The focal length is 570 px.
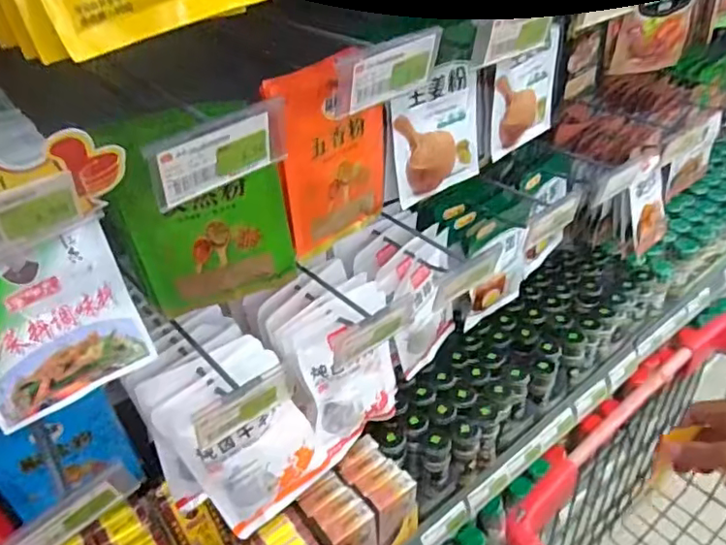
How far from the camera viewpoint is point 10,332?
0.365 m

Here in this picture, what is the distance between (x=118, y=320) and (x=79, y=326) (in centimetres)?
2.8

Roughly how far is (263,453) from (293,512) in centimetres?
16.1

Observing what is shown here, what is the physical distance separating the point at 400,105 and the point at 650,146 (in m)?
0.496

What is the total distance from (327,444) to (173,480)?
0.167 m

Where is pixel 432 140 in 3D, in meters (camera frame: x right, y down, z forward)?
(0.073, -0.140, 0.612)

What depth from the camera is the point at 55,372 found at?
1.277 ft

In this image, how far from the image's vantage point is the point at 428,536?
0.789 metres

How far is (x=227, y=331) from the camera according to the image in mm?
604

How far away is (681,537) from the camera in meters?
0.683

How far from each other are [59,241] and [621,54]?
76.7 cm

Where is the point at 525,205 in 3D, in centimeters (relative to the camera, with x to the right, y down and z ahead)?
(22.1, -9.2, 79.3)

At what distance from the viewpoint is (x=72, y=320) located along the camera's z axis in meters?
0.386

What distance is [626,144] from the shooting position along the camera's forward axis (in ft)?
2.901

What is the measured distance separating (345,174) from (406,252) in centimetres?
20.8

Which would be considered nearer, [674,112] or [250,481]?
[250,481]

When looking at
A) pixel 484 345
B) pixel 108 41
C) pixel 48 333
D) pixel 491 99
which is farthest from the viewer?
pixel 484 345

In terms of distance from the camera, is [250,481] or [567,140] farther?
[567,140]

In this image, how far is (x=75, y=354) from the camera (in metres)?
0.393

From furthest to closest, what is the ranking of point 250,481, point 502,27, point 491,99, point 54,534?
point 491,99, point 250,481, point 502,27, point 54,534

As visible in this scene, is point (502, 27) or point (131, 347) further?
point (502, 27)

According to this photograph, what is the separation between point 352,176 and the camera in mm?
540

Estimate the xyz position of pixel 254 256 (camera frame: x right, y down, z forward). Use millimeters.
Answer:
(-93, -14, 484)
